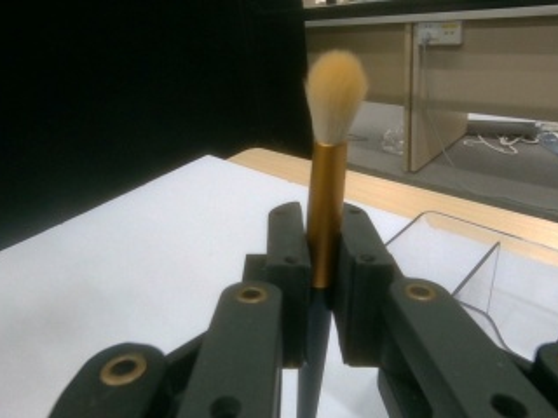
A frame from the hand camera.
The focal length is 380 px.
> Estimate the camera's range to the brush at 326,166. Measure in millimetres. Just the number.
85
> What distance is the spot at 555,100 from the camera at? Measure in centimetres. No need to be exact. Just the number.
127
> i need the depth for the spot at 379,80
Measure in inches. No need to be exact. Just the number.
66
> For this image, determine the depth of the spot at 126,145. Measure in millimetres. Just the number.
1116
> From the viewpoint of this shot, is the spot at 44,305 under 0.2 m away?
No
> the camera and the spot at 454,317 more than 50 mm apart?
Yes
